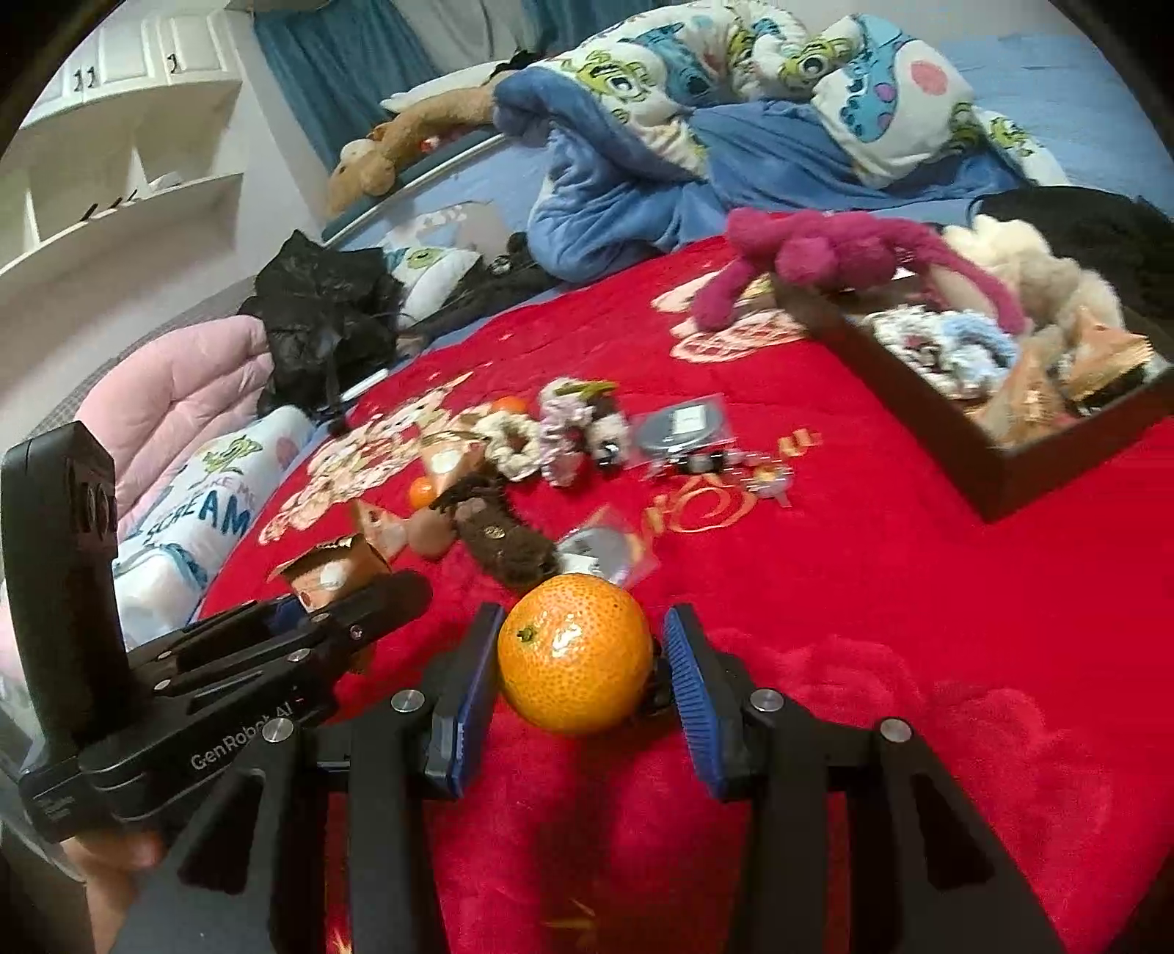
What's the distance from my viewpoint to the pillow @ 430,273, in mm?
1153 mm, roughly.
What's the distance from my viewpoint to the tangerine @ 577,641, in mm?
93 mm, roughly.
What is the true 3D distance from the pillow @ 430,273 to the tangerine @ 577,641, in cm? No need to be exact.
It's about 134 cm.
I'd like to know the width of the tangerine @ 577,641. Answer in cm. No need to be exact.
About 4 cm across.
